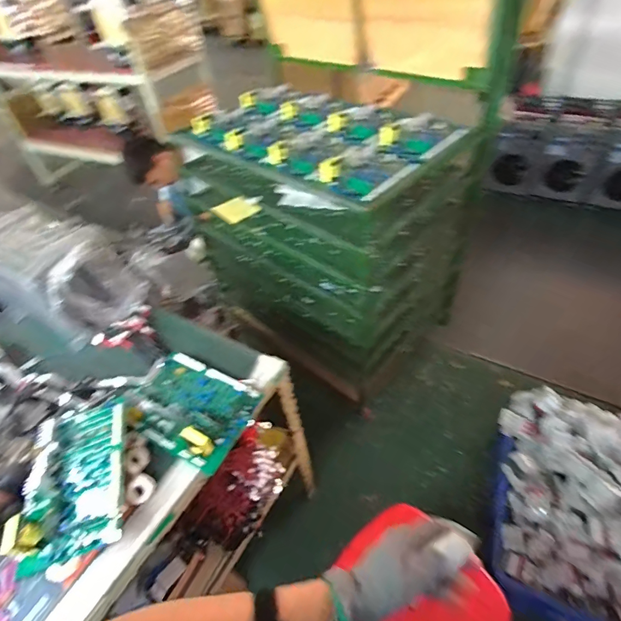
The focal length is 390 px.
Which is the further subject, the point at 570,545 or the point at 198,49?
the point at 198,49

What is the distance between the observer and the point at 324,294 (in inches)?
51.87

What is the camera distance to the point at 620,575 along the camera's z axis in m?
0.954

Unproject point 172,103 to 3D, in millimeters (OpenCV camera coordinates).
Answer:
(-730, -1098, 2059)

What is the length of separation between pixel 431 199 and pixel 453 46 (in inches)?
15.13

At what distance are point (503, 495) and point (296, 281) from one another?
0.925m

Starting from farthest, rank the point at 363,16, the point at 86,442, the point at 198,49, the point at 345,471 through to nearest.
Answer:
the point at 198,49 > the point at 345,471 > the point at 363,16 > the point at 86,442

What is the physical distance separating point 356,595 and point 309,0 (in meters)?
1.476

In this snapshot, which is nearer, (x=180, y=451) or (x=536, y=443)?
(x=180, y=451)

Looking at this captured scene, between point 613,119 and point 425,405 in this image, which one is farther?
point 613,119

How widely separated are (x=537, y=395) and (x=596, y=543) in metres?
0.420

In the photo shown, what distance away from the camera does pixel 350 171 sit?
1027 millimetres

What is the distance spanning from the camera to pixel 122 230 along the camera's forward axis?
2.628 meters

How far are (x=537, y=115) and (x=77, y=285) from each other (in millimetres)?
2604

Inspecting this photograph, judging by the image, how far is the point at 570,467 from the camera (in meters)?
1.087

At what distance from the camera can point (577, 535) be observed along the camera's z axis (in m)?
1.001

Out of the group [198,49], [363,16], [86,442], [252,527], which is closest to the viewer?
[86,442]

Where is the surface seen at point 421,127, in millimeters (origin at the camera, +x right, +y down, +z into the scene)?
(328, -541, 1148)

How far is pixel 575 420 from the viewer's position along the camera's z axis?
3.824ft

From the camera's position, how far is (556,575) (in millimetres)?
1012

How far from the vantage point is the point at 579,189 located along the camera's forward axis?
7.732 feet

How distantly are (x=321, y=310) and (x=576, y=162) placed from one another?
195.4 centimetres

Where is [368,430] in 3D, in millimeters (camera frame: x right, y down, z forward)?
(214, 446, 1445)
